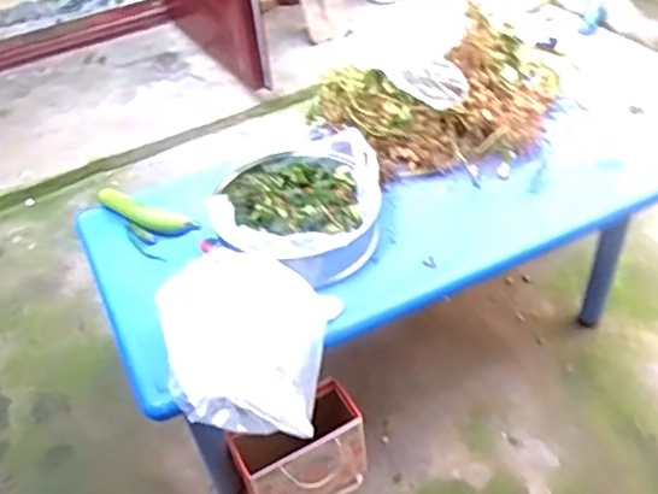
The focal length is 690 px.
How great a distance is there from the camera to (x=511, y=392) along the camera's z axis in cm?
157.1

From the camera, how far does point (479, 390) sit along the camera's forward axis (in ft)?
5.198

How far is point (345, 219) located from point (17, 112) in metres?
1.746

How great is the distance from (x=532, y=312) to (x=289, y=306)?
88.3cm

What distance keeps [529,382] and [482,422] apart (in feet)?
0.478

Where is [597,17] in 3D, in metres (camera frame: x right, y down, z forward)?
(1.026, -0.879, 2.629)

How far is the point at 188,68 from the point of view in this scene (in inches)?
109.79

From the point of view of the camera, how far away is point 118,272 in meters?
1.386

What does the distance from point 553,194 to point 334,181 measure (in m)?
0.449

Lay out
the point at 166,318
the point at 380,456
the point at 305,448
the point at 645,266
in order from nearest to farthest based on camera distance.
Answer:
the point at 166,318
the point at 305,448
the point at 380,456
the point at 645,266

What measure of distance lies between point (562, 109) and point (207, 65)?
1644 mm

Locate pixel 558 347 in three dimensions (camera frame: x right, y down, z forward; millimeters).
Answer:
(548, 240, 1640)

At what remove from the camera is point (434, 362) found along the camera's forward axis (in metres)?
1.627

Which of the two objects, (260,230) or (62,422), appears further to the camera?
(62,422)

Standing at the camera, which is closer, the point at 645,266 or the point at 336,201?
the point at 336,201

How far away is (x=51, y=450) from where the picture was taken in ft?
5.052

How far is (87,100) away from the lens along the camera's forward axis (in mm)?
2571

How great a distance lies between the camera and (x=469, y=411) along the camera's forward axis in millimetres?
1560

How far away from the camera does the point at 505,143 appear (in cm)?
142.3

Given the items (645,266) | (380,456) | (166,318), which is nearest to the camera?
(166,318)

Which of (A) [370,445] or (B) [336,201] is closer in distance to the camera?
(B) [336,201]

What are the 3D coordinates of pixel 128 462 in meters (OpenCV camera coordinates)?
(-0.441, 0.473, 1.509)

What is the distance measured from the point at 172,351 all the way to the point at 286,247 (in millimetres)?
257
